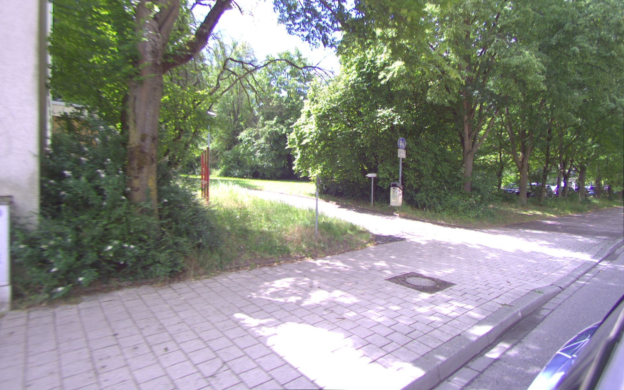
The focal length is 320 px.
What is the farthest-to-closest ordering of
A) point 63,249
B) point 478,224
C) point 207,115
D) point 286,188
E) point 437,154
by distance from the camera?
point 286,188 > point 437,154 > point 478,224 > point 207,115 > point 63,249

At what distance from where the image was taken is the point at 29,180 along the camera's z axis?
3.64 m

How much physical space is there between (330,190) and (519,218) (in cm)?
873

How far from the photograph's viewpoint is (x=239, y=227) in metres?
6.78

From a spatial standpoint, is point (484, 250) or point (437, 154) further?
point (437, 154)

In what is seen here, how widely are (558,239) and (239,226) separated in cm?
889

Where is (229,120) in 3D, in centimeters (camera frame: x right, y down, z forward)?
(-162, -141, 667)

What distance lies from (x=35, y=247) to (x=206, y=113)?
487 centimetres

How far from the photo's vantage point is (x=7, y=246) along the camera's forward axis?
329cm

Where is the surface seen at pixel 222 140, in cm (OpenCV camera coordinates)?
(-1302, -745, 4923)

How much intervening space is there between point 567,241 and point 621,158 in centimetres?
2815

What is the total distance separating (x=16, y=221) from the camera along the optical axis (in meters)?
3.42

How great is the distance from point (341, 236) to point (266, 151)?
3335cm

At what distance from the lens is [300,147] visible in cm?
1667

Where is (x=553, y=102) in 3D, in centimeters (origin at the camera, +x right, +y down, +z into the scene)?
(1063, -369, 1394)

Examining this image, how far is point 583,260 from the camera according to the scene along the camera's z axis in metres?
7.03

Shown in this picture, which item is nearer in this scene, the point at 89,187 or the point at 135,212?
the point at 89,187

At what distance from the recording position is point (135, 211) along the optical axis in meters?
4.39

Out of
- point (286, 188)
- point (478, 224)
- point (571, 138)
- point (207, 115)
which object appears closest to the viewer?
point (207, 115)

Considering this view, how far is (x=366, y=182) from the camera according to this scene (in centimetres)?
1572

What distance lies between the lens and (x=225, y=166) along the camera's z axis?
45372mm

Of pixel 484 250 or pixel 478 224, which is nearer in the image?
pixel 484 250

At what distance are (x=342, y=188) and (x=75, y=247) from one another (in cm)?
1401
